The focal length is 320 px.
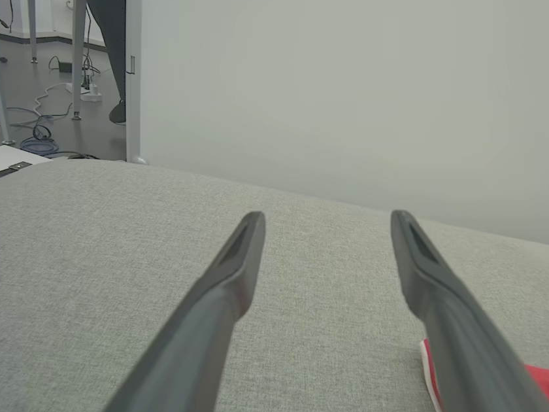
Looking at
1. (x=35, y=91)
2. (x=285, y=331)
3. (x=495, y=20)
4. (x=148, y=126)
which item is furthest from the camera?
(x=35, y=91)

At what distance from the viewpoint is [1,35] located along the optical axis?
257.0cm

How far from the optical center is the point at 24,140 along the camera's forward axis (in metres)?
1.268

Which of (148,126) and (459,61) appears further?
(148,126)

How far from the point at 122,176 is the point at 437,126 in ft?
1.907

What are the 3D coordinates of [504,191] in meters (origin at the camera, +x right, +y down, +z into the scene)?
(0.530, -0.034, 0.671)

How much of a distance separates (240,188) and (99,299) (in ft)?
0.815

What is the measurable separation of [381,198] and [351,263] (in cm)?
41.8

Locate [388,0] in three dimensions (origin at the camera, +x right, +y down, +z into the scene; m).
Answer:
(0.200, -0.365, 0.531)

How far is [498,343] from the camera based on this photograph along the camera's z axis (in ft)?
0.189

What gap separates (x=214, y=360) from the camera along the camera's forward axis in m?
0.069

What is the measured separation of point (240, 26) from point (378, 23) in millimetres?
255

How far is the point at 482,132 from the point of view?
2.022 ft

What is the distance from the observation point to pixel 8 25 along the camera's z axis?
100.41 inches

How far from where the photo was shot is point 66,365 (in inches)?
8.62

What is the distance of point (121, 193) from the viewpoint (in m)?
0.403

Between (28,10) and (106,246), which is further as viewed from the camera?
(28,10)

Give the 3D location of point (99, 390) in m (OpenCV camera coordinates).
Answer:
(-0.108, 0.115, 0.209)

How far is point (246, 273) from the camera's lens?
85 millimetres

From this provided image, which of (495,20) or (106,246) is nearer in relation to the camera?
(106,246)

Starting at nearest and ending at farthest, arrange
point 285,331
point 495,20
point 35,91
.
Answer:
point 285,331, point 495,20, point 35,91

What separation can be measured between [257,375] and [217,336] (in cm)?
18.3

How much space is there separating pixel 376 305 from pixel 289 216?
0.535 ft
